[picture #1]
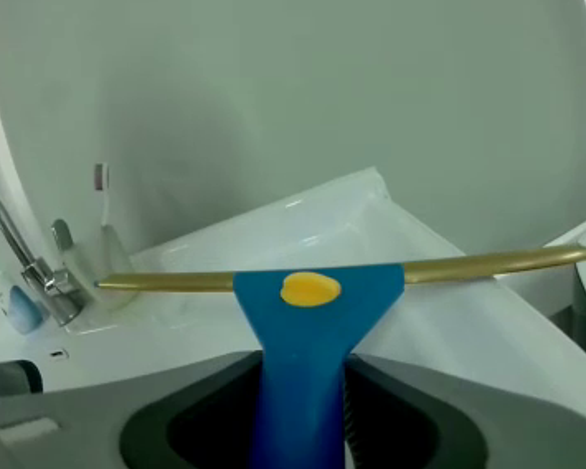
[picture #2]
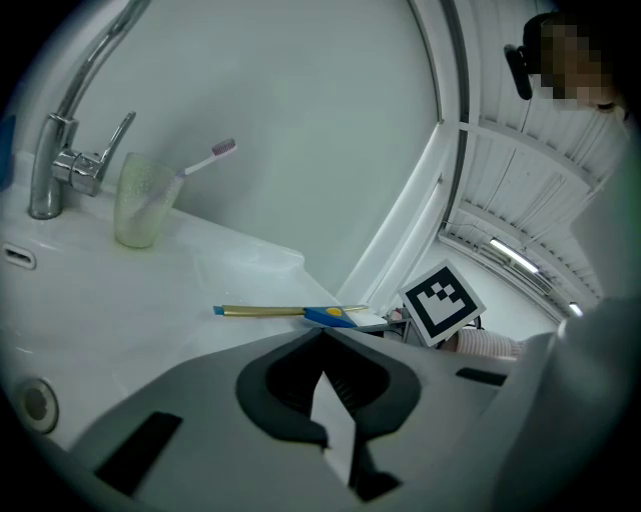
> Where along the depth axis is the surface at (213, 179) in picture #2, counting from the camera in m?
approximately 0.300 meters
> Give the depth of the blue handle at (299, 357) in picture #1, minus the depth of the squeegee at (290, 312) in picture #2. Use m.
-0.118 meters
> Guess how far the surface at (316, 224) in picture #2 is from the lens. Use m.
approximately 0.629 meters
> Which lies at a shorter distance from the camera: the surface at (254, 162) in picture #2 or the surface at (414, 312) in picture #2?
the surface at (414, 312) in picture #2
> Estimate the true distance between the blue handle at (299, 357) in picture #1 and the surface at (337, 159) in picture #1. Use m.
approximately 0.391 meters
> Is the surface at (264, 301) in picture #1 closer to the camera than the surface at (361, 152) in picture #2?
yes
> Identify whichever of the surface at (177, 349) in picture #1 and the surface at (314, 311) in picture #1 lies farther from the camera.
the surface at (177, 349) in picture #1
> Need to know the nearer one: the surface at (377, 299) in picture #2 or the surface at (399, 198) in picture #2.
the surface at (399, 198) in picture #2
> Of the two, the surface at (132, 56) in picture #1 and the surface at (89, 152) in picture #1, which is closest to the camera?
the surface at (132, 56) in picture #1
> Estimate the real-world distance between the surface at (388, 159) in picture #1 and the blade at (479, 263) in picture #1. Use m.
approximately 0.351 meters
